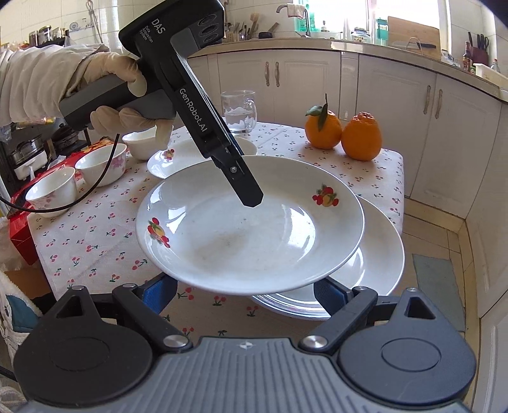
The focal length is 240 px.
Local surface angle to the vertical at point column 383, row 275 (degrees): 43
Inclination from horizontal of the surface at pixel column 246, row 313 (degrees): 0
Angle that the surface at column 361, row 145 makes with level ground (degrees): 89
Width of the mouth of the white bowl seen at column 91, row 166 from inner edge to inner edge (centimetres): 10.3
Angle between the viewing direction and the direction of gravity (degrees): 54
